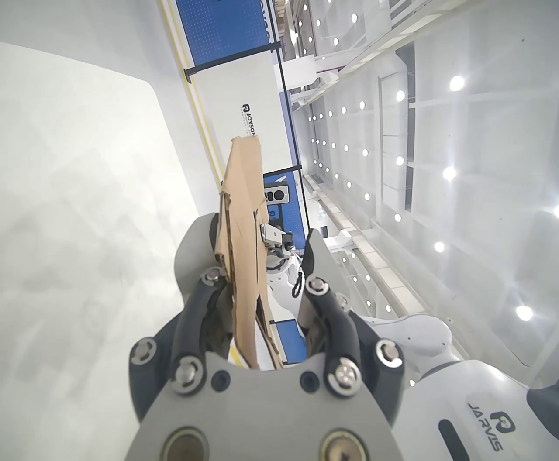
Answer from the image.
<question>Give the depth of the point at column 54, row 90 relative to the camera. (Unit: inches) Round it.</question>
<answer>9 in</answer>
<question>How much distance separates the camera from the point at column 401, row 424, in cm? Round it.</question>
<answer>35 cm</answer>
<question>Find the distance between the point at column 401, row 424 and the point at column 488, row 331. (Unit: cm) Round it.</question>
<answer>522 cm</answer>
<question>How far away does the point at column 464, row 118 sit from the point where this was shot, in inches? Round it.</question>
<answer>128 in</answer>
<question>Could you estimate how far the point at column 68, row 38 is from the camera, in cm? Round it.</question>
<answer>88 cm</answer>
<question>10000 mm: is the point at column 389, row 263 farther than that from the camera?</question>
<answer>no</answer>
